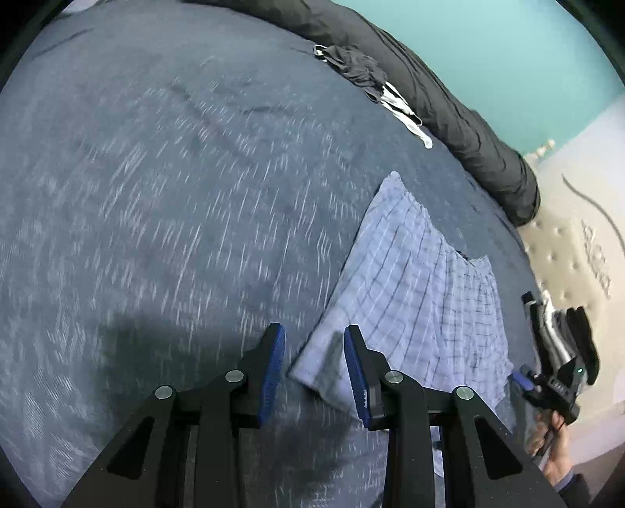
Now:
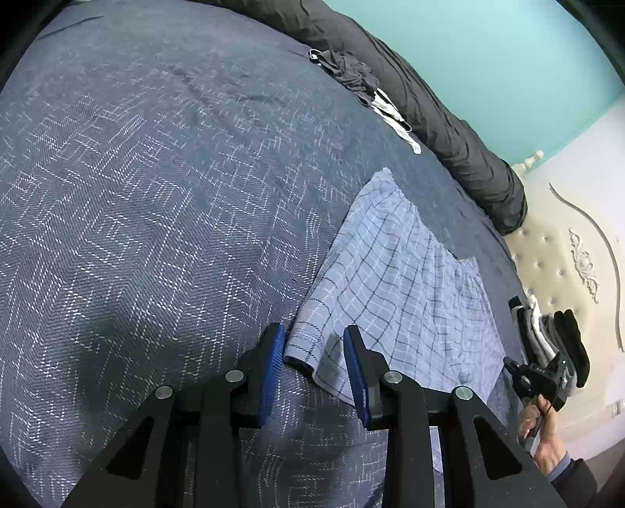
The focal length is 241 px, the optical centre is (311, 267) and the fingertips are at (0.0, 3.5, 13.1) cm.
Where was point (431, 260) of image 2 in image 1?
[442, 266]
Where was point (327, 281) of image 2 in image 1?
[338, 308]
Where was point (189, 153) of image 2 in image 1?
[194, 186]
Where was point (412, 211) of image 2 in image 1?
[422, 216]
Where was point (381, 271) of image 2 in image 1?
[392, 289]
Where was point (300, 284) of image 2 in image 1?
[312, 313]
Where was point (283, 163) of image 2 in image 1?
[291, 185]
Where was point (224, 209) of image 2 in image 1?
[234, 246]
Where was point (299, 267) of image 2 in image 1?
[312, 296]
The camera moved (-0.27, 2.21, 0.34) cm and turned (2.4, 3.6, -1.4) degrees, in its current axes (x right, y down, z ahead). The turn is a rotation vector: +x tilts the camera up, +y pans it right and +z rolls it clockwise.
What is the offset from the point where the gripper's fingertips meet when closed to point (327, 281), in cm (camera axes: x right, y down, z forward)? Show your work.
Same point in image 1: (338, 308)
Lens distortion: small
Without the rotation = (338, 308) rotated by (-2.4, -3.6, 1.4) degrees = (322, 319)
Parallax in y = 319 - 281 = 38 px
Pixels from centre = 319 - 267 = 52 px
Depth = (focal length * move down - pixels from centre * move ahead) / parallax = (241 * 2.21 - 52 * 0.34) / 38 = (532.61 - 17.68) / 38 = 514.93 / 38 = 13.6 cm
Right of the camera = (x - centre x) * depth / focal length = (327 - 311) * 13.6 / 241 = 0.9 cm
Down from the camera = (y - centre y) * depth / focal length = (281 - 267) * 13.6 / 241 = 0.8 cm
From the fingertips = (right, down, depth) - fingertips = (0.9, 0.8, 13.6) - (0.0, 3.5, 13.1) = (0.9, -2.7, 0.5) cm
Is that point where the fingertips would close? no
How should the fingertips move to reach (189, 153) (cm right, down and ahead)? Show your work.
Same point in image 1: (194, 186)
Lens distortion: too large to triangulate
Depth by eye ~ 11.2 cm
Right of the camera ~ -6.9 cm
Down from the camera ~ -6.4 cm
From the fingertips = (right, down, depth) - fingertips = (-6.9, -6.4, 11.2) - (0.0, 3.5, 13.1) = (-6.9, -9.9, -1.9) cm
Is that point where the fingertips would close? no
